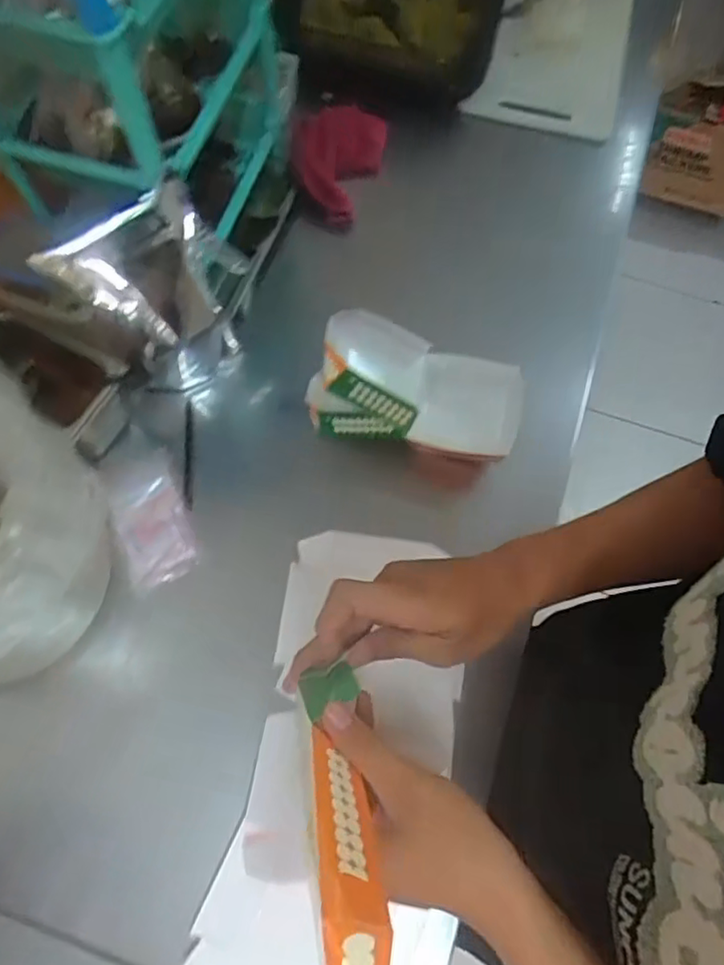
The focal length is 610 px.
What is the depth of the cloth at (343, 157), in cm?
82.4
